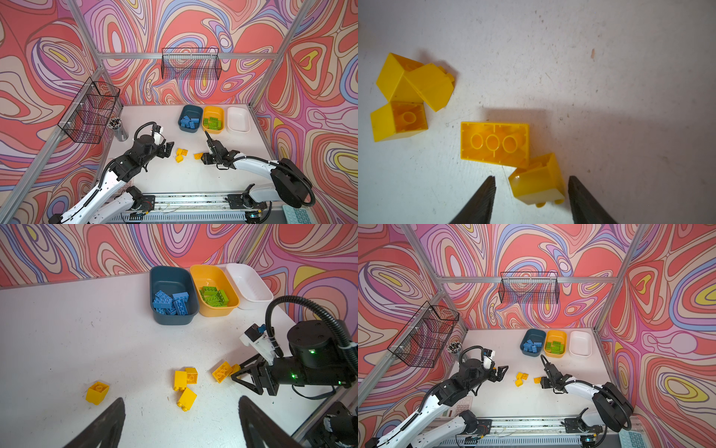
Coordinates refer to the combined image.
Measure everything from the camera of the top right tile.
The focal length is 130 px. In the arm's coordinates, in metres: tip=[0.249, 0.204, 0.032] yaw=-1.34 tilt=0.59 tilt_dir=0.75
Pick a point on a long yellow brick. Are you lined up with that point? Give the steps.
Long yellow brick: pixel (494, 143)
Spot straight below the gripper: (528, 183)
Error right in the image ≈ -0.030 m
Error up in the image ≈ 0.027 m
Image right, in the arm's axes = (cos(yaw), sin(yaw)) = (cos(-1.34), sin(-1.34)) = (0.229, -0.973)
Image up, in the arm's axes = (-sin(yaw), cos(yaw)) = (0.973, 0.229)
Move = error right * image right + error up * image up = -0.030 * (0.229, -0.973) + 0.027 * (0.973, 0.229) = (0.019, 0.035) m
Goal = tip + move = (0.249, 0.204) + (0.019, 0.035) = (0.268, 0.239) m
Length of the move = sqrt(0.019^2 + 0.035^2) = 0.040 m
Lined up (within 0.02 m)? 0.040 >= 0.02, so no
